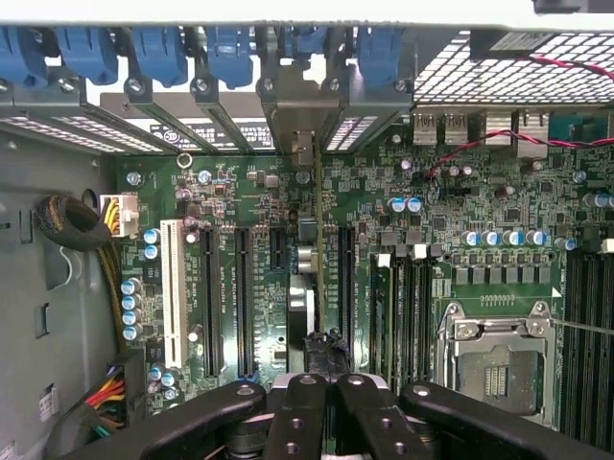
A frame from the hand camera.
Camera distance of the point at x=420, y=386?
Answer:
The point at x=420, y=386 sits about 4.1 in away.
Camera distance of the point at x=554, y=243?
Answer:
The point at x=554, y=243 sits about 9.2 in away.
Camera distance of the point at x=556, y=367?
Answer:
The point at x=556, y=367 sits about 9.4 in away.
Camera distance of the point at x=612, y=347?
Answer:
The point at x=612, y=347 sits about 9.4 in away.
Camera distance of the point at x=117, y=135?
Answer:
The point at x=117, y=135 sits about 6.5 in away.
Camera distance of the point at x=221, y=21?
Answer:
The point at x=221, y=21 sits about 3.0 in away.
